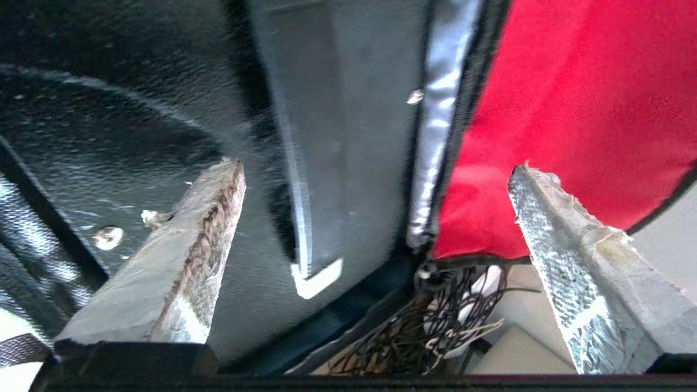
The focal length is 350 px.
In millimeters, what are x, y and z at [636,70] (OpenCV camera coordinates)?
(180, -80, 217)

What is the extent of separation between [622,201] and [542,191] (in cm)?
22.5

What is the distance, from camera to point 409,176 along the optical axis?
0.791 feet

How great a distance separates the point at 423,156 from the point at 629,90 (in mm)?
139

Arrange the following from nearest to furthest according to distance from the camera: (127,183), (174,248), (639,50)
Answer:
(174,248) < (127,183) < (639,50)

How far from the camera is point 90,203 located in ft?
0.39

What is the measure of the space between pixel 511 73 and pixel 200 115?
0.608ft

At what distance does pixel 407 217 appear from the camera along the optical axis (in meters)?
0.27

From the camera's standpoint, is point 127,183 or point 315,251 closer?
point 127,183

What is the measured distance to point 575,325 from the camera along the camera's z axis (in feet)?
0.28

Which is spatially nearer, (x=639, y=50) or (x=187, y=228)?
(x=187, y=228)

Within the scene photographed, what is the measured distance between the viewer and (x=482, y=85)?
211 millimetres

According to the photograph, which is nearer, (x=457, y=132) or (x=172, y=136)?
(x=172, y=136)

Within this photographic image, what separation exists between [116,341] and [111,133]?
0.252 ft

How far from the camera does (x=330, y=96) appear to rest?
0.16m

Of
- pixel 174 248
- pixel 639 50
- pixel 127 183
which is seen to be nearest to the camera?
pixel 174 248

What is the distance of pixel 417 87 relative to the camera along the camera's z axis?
19.6 cm

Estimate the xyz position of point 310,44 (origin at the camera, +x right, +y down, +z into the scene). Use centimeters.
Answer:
(-1.6, -6.0, 13.8)

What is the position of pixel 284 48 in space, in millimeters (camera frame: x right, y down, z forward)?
(-25, -57, 132)

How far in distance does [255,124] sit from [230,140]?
1.2 cm

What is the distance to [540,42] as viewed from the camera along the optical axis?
20.6cm

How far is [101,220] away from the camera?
0.403ft

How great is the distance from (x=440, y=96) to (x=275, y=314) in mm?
168
